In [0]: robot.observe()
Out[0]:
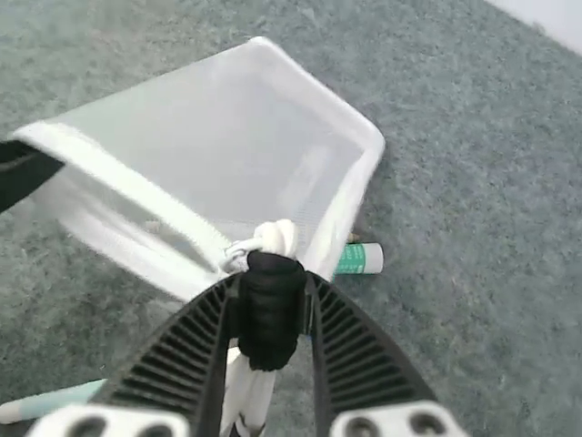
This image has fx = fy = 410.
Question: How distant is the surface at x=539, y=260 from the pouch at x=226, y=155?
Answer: About 23.8 cm

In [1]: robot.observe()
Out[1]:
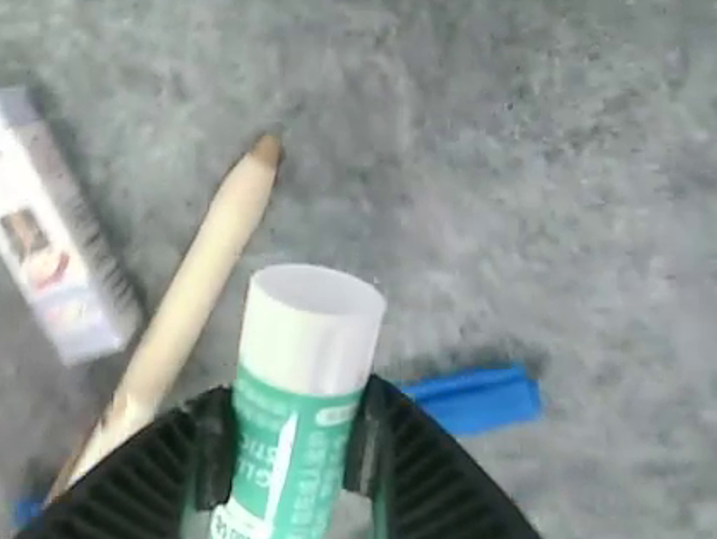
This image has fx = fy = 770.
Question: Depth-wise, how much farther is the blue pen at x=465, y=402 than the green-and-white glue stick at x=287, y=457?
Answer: About 5.9 cm

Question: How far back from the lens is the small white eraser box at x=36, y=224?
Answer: About 16.8 cm

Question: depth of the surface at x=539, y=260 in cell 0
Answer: About 30.1 cm

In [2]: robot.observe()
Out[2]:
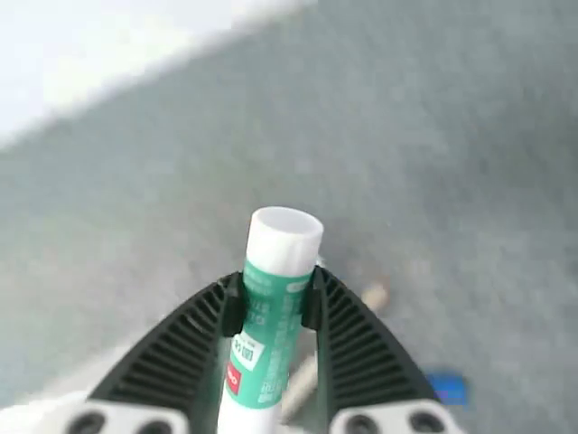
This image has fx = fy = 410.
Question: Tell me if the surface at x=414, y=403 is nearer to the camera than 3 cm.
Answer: No

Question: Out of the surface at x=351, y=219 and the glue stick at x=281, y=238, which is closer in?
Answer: The glue stick at x=281, y=238

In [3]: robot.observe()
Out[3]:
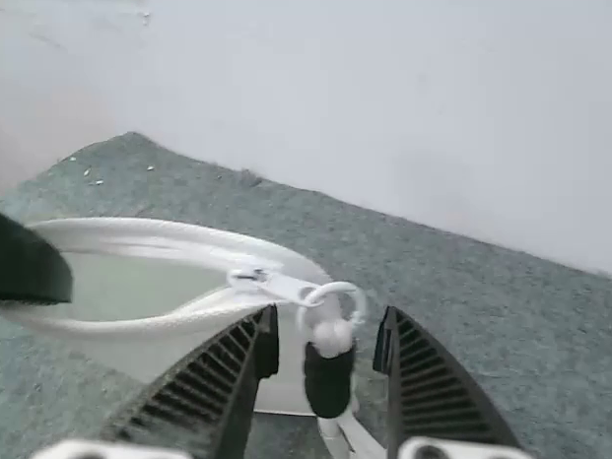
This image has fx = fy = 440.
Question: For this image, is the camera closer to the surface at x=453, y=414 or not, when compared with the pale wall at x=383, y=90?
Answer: Yes

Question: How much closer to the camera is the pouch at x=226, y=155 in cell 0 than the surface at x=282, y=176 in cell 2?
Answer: 10.6 cm

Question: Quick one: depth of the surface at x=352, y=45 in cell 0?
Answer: About 35.8 cm

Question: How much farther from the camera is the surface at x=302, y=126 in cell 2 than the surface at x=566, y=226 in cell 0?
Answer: 7.3 cm

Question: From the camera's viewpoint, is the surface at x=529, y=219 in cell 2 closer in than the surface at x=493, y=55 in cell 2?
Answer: Yes

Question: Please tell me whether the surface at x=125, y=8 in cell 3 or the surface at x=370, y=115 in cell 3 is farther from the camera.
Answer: The surface at x=125, y=8 in cell 3

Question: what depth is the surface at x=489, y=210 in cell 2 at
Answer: About 29.6 cm

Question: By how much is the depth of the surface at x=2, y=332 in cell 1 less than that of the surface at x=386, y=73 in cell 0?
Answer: 15.5 cm

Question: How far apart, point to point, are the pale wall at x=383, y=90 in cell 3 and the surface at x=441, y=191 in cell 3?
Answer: About 13.0 cm

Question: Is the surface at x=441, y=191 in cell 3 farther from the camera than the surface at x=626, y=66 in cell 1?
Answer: Yes

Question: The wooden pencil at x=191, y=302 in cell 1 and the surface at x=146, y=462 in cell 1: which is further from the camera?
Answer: The wooden pencil at x=191, y=302 in cell 1

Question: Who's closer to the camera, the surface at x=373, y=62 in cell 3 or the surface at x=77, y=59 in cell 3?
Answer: The surface at x=373, y=62 in cell 3

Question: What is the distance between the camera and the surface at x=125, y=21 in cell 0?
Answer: About 35.2 cm

